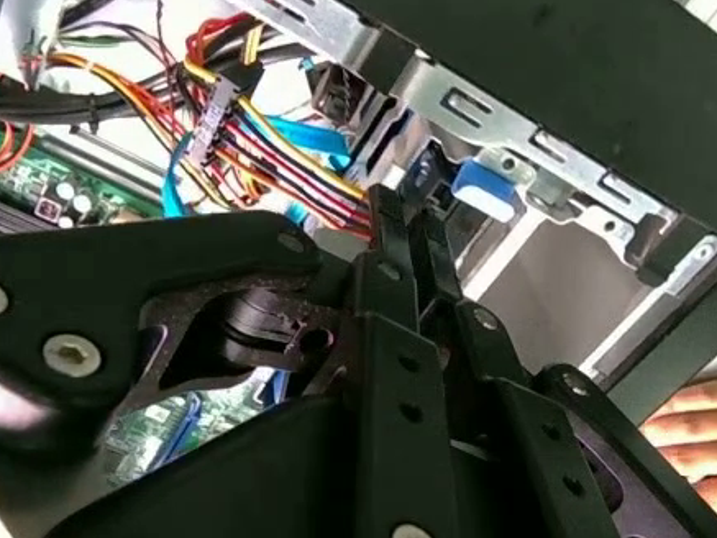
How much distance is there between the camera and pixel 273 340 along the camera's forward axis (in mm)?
112

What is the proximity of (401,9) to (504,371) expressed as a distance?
0.077 m

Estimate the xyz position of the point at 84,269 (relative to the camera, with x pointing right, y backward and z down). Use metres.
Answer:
(-0.035, -0.082, 0.000)

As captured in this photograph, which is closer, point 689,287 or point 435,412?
point 435,412

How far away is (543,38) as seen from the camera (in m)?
0.139

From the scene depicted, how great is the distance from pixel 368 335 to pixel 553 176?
0.338ft

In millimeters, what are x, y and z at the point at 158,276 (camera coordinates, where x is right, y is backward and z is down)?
(-27, -88, 1)

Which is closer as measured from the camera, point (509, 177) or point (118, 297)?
point (118, 297)

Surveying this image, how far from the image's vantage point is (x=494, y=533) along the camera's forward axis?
8.1cm

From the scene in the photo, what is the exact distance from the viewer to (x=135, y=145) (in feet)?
1.047

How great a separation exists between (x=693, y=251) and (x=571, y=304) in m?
0.074

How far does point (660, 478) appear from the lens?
10.4cm

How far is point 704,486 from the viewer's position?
39.9cm

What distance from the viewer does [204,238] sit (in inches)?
3.99

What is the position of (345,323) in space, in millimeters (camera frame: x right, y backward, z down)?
(-2, -110, 9)

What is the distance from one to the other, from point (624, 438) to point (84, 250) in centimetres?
9.2

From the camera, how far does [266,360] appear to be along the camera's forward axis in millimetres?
111

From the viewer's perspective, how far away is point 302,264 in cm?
11.3

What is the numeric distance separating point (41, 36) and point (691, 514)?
0.837ft

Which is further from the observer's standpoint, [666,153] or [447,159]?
[447,159]

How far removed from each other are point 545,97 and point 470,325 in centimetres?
5.8

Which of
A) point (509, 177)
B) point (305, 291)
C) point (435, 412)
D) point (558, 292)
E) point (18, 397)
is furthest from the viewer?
point (558, 292)

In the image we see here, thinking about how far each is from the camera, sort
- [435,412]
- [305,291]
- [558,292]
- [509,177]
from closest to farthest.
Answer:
[435,412] < [305,291] < [509,177] < [558,292]
